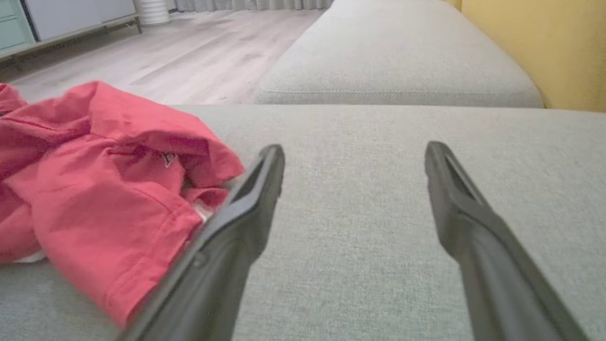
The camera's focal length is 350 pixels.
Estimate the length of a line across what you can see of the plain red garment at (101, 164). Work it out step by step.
Actual size ≈ 13.7 cm
Endpoints: (59, 270), (129, 94)
Size in pixels = √((129 - 59)² + (270 - 94)²) = 189 px
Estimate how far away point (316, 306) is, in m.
0.204
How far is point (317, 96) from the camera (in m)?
0.639
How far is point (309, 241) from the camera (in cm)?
24.5
